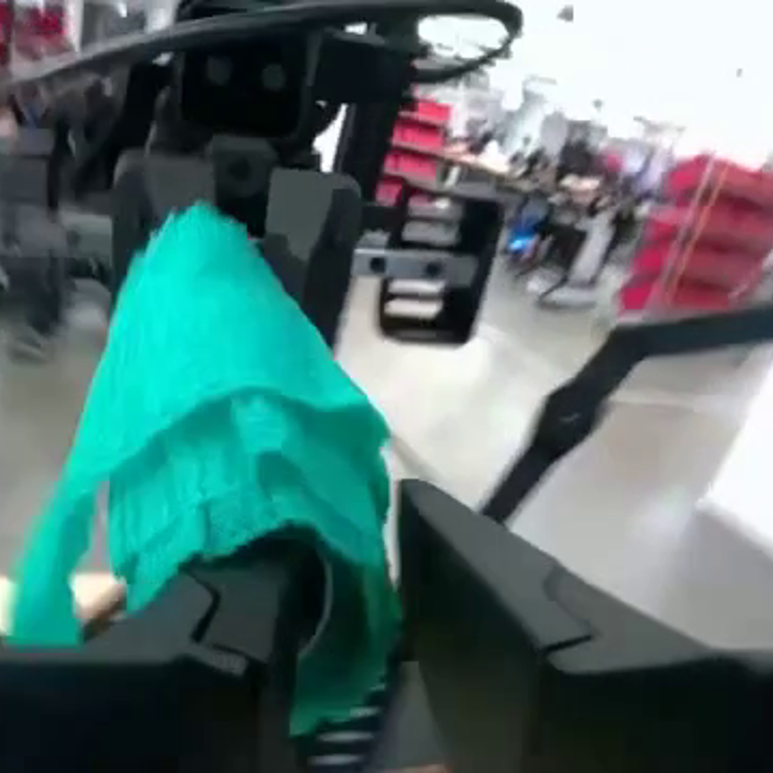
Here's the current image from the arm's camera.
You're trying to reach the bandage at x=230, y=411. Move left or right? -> left
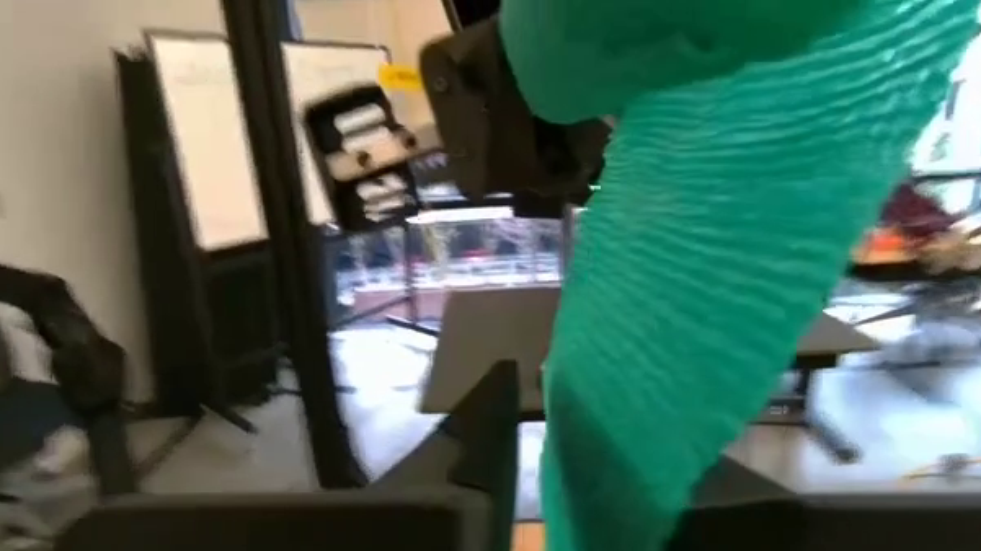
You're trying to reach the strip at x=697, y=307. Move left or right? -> right
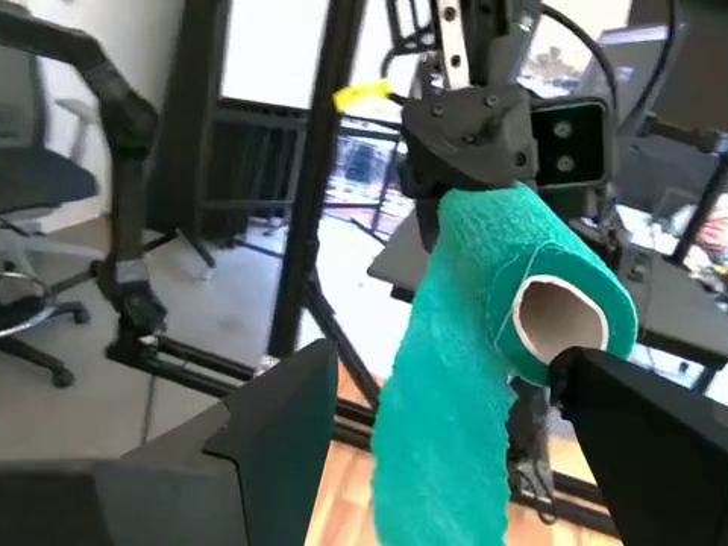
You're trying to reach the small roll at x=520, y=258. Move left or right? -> right
